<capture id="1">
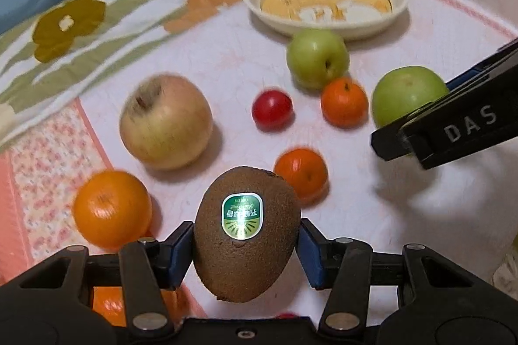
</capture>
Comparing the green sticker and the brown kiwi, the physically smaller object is the green sticker.
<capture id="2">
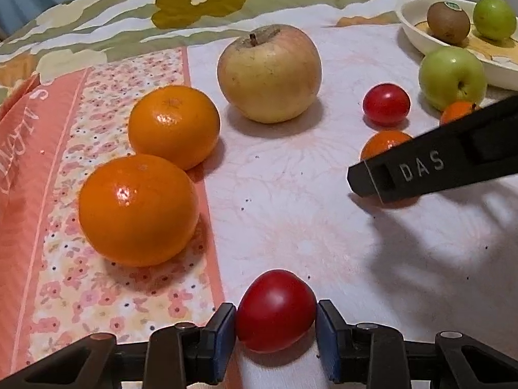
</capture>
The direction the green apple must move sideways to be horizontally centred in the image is left.
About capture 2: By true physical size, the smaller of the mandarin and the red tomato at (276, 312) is the red tomato.
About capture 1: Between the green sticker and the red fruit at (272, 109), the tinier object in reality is the green sticker.
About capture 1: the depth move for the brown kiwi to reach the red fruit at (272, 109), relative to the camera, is farther
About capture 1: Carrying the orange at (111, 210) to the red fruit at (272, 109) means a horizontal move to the right in the frame.
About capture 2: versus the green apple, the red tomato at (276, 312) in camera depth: closer
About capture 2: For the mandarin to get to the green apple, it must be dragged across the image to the right.
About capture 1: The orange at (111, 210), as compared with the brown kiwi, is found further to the left in the image.
